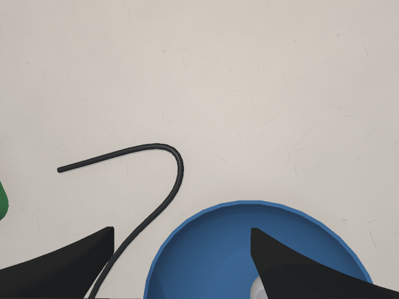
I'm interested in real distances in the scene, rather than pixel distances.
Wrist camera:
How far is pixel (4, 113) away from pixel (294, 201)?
35.7 centimetres
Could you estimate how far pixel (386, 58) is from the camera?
25.4 centimetres
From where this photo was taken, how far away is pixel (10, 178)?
33.1 centimetres
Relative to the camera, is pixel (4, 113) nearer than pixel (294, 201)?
no
